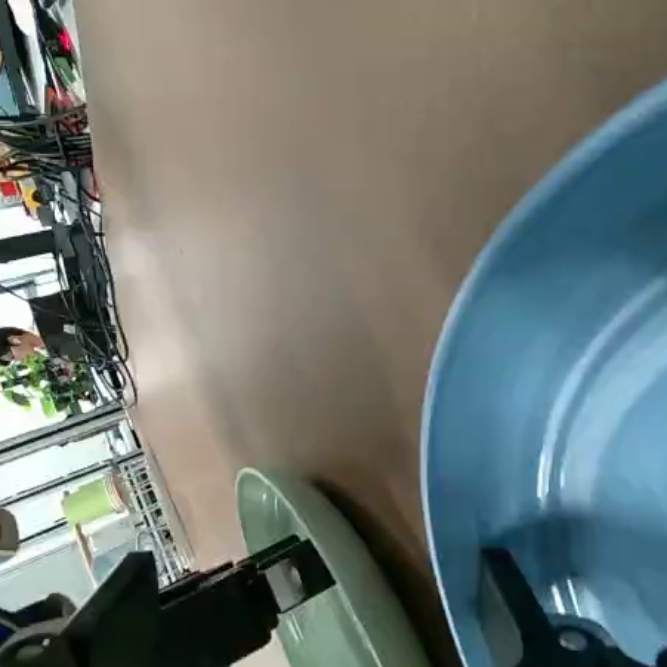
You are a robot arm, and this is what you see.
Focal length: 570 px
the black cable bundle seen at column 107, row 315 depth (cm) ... 100
